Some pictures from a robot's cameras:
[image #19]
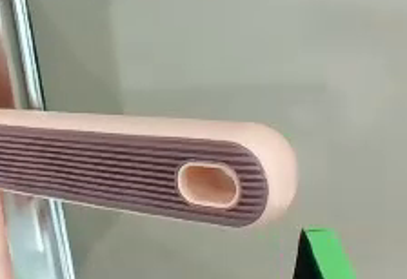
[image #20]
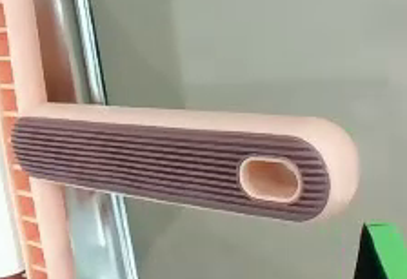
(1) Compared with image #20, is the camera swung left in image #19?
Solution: no
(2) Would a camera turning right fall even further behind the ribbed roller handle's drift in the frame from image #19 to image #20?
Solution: no
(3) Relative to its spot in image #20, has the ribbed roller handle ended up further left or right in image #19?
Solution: left
